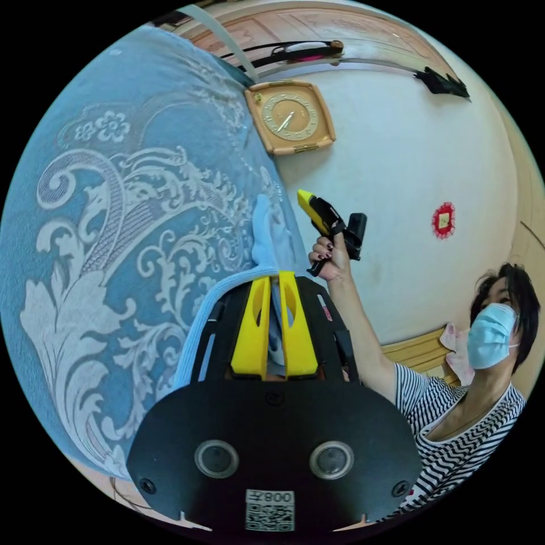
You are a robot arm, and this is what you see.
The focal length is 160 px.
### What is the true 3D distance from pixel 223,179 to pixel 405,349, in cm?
~271.0 cm

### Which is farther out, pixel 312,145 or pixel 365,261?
pixel 365,261

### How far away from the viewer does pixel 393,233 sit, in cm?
~99.5 cm

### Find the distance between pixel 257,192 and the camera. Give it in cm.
~45.1 cm

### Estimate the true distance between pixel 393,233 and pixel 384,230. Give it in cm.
~9.4 cm

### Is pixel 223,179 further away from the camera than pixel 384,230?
no

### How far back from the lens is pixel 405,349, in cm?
~167.2 cm

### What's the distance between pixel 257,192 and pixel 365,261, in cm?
~110.6 cm

